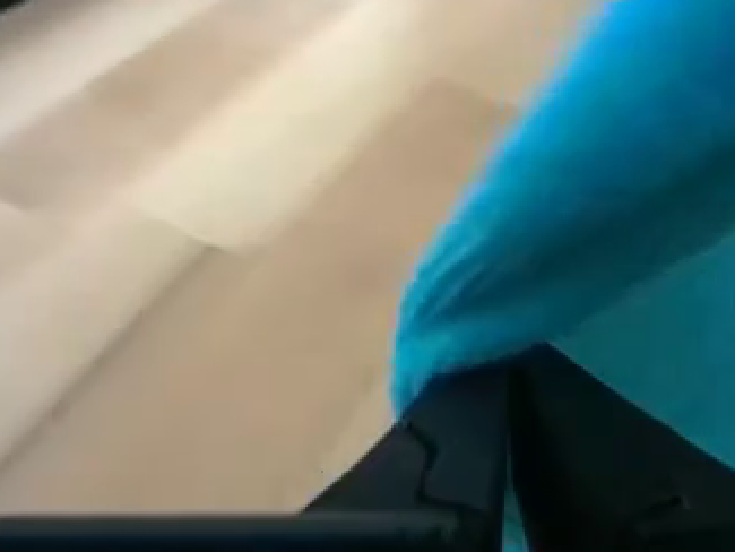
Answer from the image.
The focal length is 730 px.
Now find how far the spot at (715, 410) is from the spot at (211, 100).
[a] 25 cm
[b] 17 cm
b
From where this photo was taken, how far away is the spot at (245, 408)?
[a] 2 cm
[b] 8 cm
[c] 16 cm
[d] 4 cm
c
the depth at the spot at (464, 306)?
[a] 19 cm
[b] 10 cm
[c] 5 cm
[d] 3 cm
b
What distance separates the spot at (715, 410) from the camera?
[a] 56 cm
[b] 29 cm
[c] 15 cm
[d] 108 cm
c
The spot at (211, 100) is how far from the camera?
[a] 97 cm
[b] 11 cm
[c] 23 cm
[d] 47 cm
c
